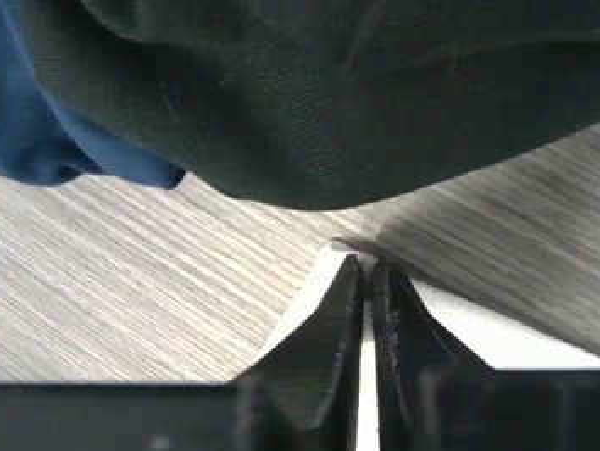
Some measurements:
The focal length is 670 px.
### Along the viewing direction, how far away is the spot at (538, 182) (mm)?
~127 millimeters

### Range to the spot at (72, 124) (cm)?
~12.4 centimeters

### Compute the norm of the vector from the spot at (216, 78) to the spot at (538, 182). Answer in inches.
~2.6 inches

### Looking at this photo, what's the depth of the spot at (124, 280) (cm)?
~20.1 centimeters

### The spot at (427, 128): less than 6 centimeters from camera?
no

